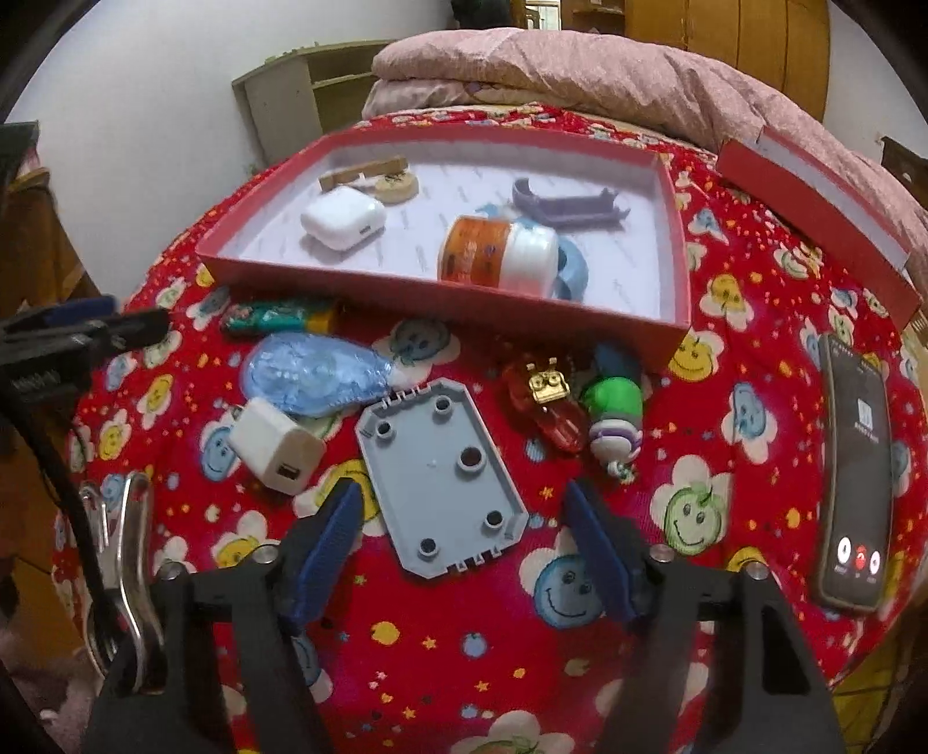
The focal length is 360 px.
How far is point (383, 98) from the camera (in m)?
0.62
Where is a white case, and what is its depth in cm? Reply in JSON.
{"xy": [343, 221], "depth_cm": 18.1}
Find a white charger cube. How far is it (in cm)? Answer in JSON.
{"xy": [276, 447], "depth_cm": 11.0}
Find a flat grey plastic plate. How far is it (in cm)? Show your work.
Location: (441, 482)
Endpoints: (379, 506), (499, 451)
Size in the image = √((499 - 379)² + (506 - 451)²) = 132 px
Physical size ≈ 4.6 cm
Depth = focal length · physical size / size in the image = 360 · 4.6 / 132 = 12.5 cm
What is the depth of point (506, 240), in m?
0.13
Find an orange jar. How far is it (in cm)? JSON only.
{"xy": [499, 256], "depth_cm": 12.6}
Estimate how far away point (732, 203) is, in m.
0.21
